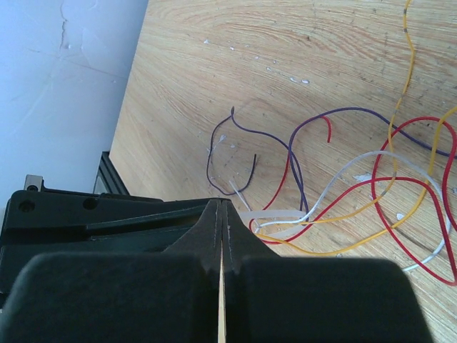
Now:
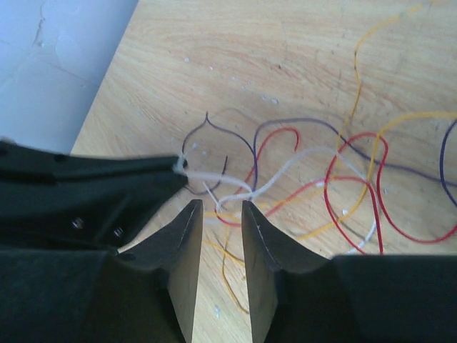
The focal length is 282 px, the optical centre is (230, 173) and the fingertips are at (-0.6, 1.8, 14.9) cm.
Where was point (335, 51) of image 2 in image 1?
[377, 8]
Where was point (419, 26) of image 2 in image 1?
out of view
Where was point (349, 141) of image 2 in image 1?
[403, 127]
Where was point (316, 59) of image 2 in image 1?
[353, 23]
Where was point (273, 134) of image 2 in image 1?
[306, 123]
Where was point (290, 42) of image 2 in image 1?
[320, 5]
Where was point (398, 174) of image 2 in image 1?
out of view
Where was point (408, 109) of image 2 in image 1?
out of view
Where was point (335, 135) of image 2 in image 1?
[384, 123]
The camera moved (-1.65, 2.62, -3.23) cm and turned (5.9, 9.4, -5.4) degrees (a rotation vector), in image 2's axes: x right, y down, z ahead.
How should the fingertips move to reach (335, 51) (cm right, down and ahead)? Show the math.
Match in image 1: (377, 8)
Lens distortion: small
With the camera's turn undone = (377, 8) rotated by (-5.9, -9.4, 5.4) degrees = (329, 65)
Shift in y = 65 - 51 = 14 px
Pixels from centre = 65 - 173 = -108 px
Depth = (focal length * move down - pixels from centre * move ahead) / shift = (282 * 2.62 - (-108) * (-3.23)) / 14 = (738.84 - 348.84) / 14 = 390 / 14 = 27.9 cm
Right of the camera: about 10.5 cm
Down from the camera: about -12.2 cm
Offset = (right, down, depth) - fingertips = (10.5, -12.2, 27.9) - (-0.6, 1.8, 14.9) = (11.1, -14.0, 13.0) cm
Would the fingertips close on that exact spot? no
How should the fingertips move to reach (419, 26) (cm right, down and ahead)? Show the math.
Match in image 1: out of view, so can't triangulate
Depth: about 23.0 cm
Right of the camera: about 15.7 cm
Down from the camera: about -12.2 cm
Offset = (right, down, depth) - fingertips = (15.7, -12.2, 23.0) - (-0.6, 1.8, 14.9) = (16.3, -14.0, 8.1) cm
Would the fingertips close on that exact spot? no
